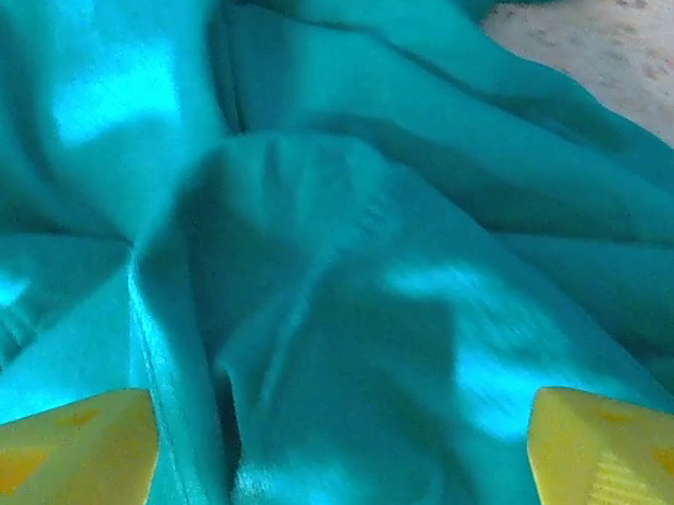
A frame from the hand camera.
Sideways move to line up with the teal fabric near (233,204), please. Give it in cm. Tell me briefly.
My estimate is 2.3 cm to the left.

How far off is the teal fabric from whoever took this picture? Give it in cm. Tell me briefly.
12.1 cm or so.

